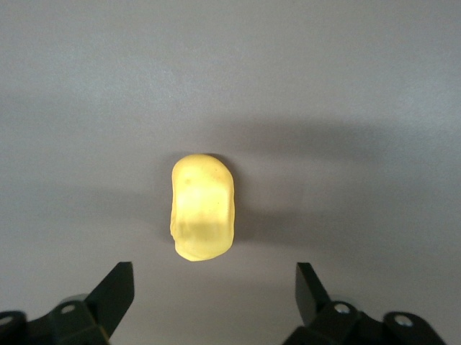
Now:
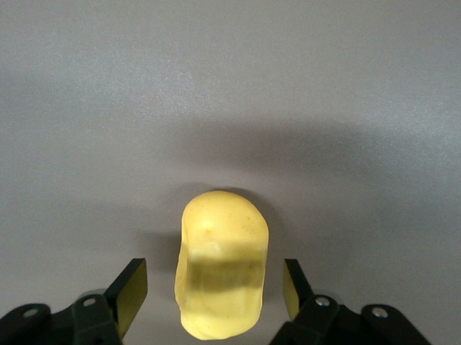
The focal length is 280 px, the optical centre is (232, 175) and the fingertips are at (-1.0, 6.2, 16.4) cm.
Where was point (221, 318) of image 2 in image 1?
[201, 241]
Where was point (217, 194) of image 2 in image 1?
[195, 155]
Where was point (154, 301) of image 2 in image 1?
[154, 244]
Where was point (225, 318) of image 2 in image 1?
[204, 241]
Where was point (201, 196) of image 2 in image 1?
[184, 157]
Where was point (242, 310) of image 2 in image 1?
[216, 234]
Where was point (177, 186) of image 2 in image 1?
[168, 155]
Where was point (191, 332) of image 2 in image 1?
[182, 255]
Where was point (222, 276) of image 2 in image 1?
[200, 211]
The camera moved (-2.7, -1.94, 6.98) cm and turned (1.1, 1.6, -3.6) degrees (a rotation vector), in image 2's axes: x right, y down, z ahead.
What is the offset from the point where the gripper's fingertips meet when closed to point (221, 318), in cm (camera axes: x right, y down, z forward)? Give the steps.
Match in image 1: (201, 241)
Lens distortion: small
With the camera's turn undone = (201, 241) rotated by (-1.1, -1.6, 3.6) degrees = (189, 245)
Parallax in y = 245 − 318 = -73 px
Pixels from centre = 245 − 175 = 70 px
Depth = (focal length × move down − pixels from centre × move ahead) / parallax = (280 × (-1.94) − 70 × 6.98) / (-73) = (-543.2 − 488.6) / (-73) = -1031.8 / (-73) = 14.1 cm
Right of the camera = (x − centre x) × depth / focal length = (221 − 232) × 14.1 / 280 = -0.6 cm
Down from the camera = (y − centre y) × depth / focal length = (318 − 175) × 14.1 / 280 = 7.2 cm
From the fingertips = (right, down, depth) − fingertips = (-0.6, 7.2, 14.1) − (-1.0, 6.2, 16.4) = (0.4, 1.0, -2.3) cm
Would closing now pinch that exact spot? yes
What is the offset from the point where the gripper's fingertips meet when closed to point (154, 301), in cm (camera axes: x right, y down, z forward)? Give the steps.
Match in image 1: (154, 244)
Lens distortion: small
With the camera's turn undone = (154, 244) rotated by (-1.1, -1.6, 3.6) degrees = (141, 245)
Parallax in y = 245 − 301 = -56 px
Pixels from centre = 245 − 175 = 70 px
Depth = (focal length × move down − pixels from centre × move ahead) / parallax = (280 × (-1.94) − 70 × 6.98) / (-56) = (-543.2 − 488.6) / (-56) = -1031.8 / (-56) = 18.4 cm
Right of the camera = (x − centre x) × depth / focal length = (154 − 232) × 18.4 / 280 = -5.1 cm
Down from the camera = (y − centre y) × depth / focal length = (301 − 175) × 18.4 / 280 = 8.3 cm
From the fingertips = (right, down, depth) − fingertips = (-5.1, 8.3, 18.4) − (-1.0, 6.2, 16.4) = (-4.1, 2.1, 2.0) cm
Would closing now pinch that exact spot? no
